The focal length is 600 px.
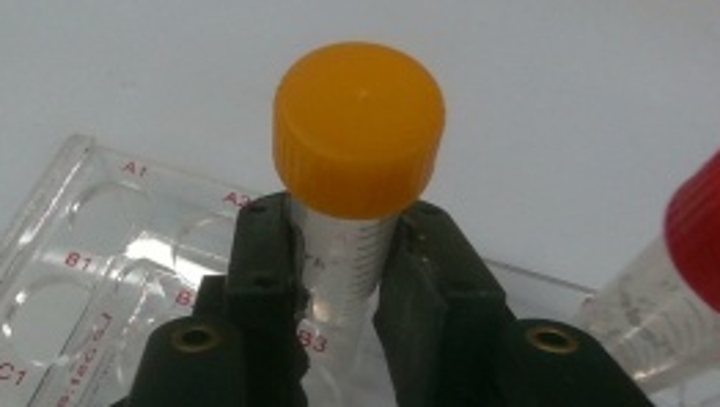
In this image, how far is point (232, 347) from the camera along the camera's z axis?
6.7 cm

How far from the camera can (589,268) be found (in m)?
0.203

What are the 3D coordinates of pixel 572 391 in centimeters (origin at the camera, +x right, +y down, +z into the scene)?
(2.2, 1.9, 6.4)

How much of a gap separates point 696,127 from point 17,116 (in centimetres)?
25.8

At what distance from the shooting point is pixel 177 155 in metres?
0.213

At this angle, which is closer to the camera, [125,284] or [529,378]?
[529,378]

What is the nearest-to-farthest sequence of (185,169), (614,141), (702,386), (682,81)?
(702,386) → (185,169) → (614,141) → (682,81)

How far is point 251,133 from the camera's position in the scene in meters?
0.222

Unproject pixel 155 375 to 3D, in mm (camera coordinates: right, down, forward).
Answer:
(-22, 18, 61)

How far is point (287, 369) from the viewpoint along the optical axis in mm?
75

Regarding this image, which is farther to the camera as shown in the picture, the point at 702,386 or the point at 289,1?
the point at 289,1

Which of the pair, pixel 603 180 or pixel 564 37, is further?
pixel 564 37

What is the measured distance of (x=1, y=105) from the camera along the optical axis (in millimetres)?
219

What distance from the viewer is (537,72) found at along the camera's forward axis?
9.88 inches

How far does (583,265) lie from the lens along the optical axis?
20.4 centimetres

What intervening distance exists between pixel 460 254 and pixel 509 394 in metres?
0.022

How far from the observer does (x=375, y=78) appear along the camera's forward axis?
62 millimetres

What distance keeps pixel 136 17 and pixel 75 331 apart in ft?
0.609

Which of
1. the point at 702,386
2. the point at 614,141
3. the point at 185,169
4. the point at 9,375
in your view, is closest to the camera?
the point at 9,375

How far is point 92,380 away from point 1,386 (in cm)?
1.6

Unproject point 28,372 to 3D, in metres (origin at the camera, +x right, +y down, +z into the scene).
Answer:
(-0.059, 0.030, 0.099)

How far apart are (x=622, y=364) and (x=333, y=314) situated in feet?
0.140
